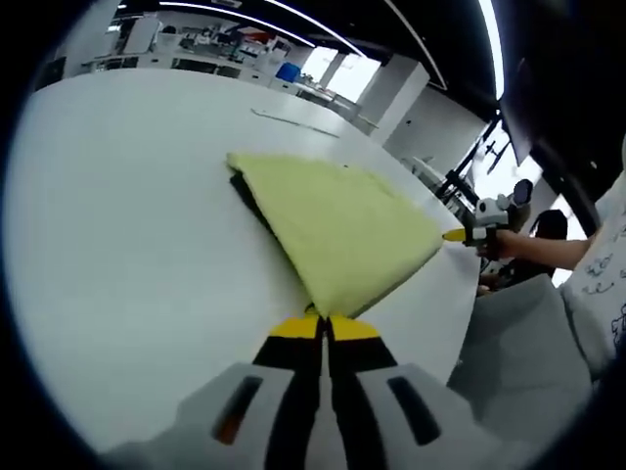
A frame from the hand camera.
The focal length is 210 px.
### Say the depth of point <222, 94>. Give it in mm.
427 mm

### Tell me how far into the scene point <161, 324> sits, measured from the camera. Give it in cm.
8.0 cm

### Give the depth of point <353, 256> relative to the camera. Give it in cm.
19.3 cm

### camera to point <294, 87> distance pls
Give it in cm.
211.2 cm

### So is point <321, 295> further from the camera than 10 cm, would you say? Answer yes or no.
yes

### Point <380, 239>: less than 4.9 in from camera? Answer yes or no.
no

